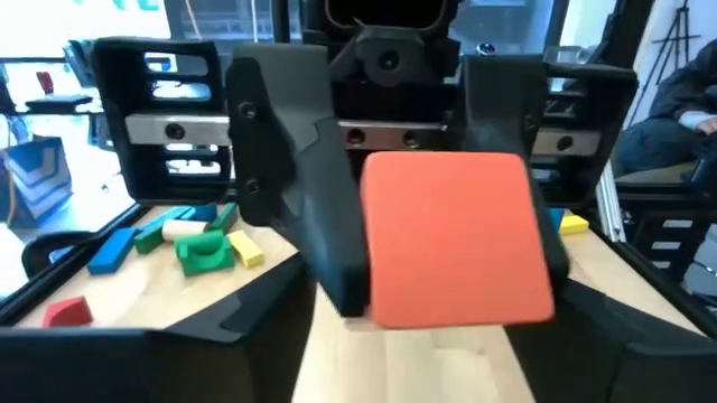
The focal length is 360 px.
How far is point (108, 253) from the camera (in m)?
0.46
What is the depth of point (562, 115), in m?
0.14
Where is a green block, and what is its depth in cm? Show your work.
Position in the image: (205, 255)
Endpoints: (200, 234), (208, 271)
Apparent size = sqrt((208 - 200)^2 + (271 - 234)^2) = 38 px
Physical size ≈ 5.0 cm
Distance from the camera = focal length * physical size / apparent size = 360 * 5.0 / 38 = 47.4 cm
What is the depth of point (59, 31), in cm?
280.9
